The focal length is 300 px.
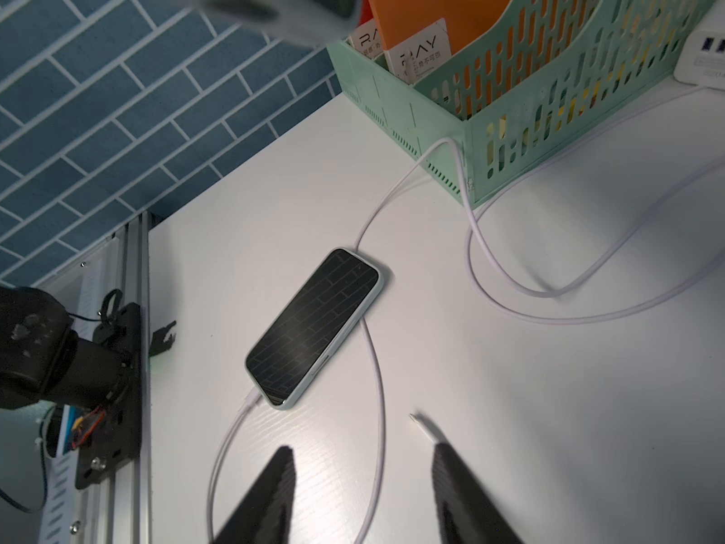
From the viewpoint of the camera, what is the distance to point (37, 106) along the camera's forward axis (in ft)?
1.312

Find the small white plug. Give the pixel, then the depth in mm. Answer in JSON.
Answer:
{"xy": [251, 403], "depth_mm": 278}

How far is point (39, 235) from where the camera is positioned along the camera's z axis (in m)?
0.493

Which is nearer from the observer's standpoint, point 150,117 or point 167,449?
point 167,449

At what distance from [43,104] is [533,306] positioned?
24.58 inches

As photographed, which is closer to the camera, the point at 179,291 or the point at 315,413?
the point at 315,413

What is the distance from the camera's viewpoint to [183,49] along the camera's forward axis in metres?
0.428

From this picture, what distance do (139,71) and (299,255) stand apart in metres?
0.343

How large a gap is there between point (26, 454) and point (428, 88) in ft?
1.927

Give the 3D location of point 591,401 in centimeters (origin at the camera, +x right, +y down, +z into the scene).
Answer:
(14.8, 7.8, 19.9)

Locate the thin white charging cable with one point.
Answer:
[379,376]

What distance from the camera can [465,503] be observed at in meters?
0.068

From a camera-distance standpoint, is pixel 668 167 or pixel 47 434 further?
pixel 47 434

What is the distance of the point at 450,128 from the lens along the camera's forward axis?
0.252 metres

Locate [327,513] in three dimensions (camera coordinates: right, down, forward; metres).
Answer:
(-0.025, 0.162, 0.213)

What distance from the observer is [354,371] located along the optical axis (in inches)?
10.32

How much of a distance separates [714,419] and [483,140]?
0.220 m

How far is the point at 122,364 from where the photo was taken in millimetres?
339

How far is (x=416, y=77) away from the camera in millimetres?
322
